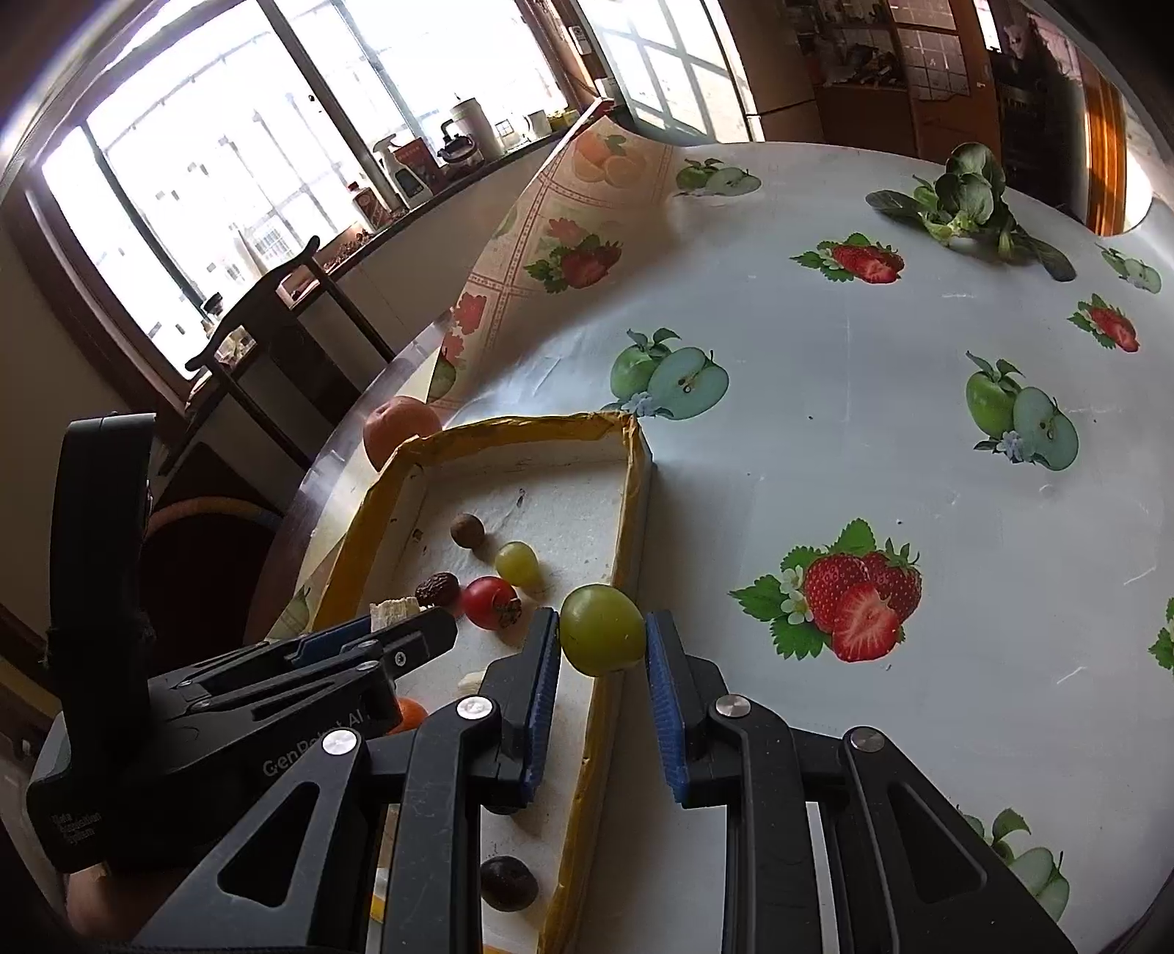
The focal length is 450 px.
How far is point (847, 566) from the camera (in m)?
0.199
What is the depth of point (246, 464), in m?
0.946
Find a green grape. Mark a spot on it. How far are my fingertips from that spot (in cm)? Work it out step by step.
Where the fingertips would meet: at (602, 628), depth ≈ 12.9 cm
Green grape: at (602, 628), depth ≈ 11.3 cm
Ahead = object depth - fingertip depth = 11.3 - 12.9 = -1.6 cm
Right of the fingertips ≈ 0.0 cm
Down from the fingertips ≈ -0.5 cm
Distance = √(ahead² + right² + down²) = √((-1.6)² + 0.0² + (-0.5)²) = 1.7 cm
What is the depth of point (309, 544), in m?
0.448
